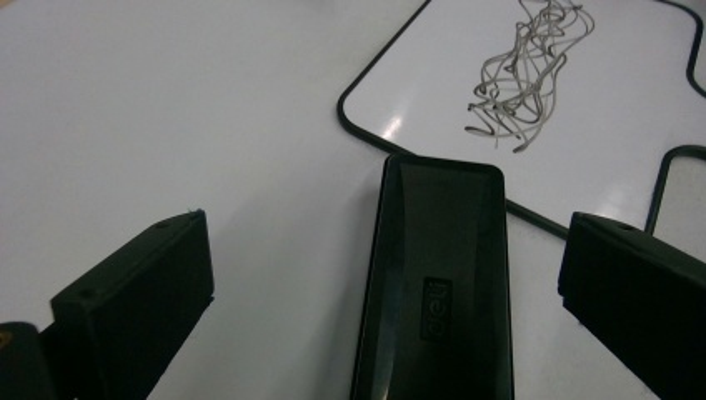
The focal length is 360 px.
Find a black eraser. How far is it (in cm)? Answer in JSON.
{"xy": [437, 275], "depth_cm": 12.8}
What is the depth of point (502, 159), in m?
0.182
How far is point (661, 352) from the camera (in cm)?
6.6
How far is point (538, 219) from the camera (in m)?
0.165
